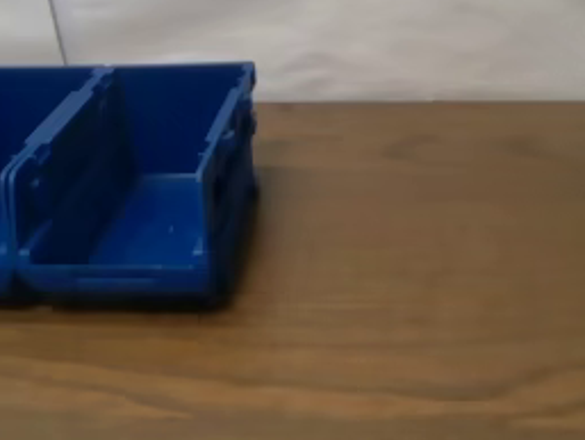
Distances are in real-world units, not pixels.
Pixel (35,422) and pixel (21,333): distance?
66 mm.
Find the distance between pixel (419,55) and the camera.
576 mm.
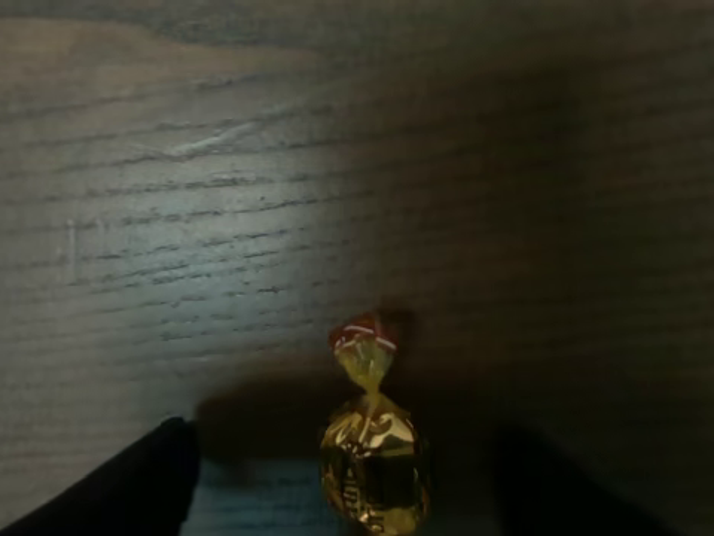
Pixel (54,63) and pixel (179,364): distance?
65 mm.
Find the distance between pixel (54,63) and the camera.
94 mm.
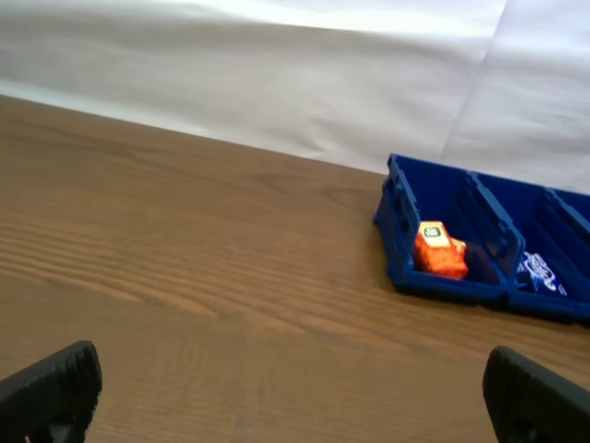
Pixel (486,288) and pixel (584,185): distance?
374 mm.
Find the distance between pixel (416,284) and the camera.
371 mm.
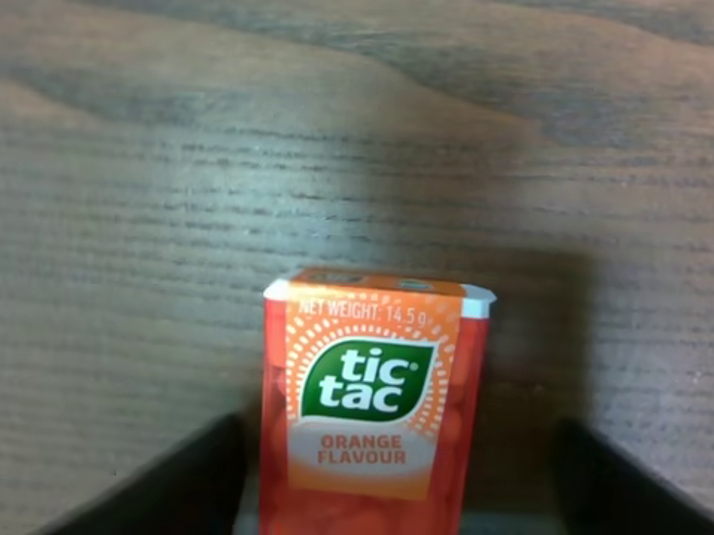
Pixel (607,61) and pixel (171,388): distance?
107 mm.
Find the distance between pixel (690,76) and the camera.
85 mm.
